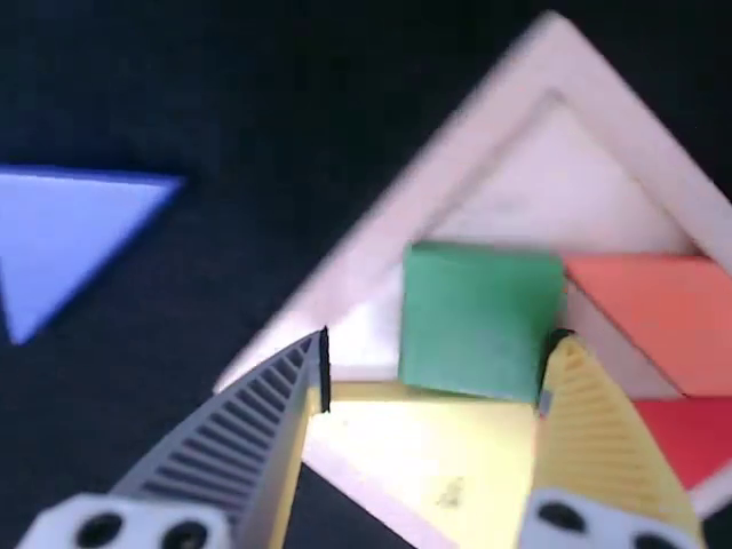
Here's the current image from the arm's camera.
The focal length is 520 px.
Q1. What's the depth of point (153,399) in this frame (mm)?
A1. 143mm

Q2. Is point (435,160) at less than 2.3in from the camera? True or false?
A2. false

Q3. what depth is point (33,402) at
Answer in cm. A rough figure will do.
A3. 15cm

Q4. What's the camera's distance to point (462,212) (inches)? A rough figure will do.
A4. 5in

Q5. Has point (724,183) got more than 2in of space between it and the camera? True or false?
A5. true

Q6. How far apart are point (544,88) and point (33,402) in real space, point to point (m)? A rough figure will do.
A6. 0.15m

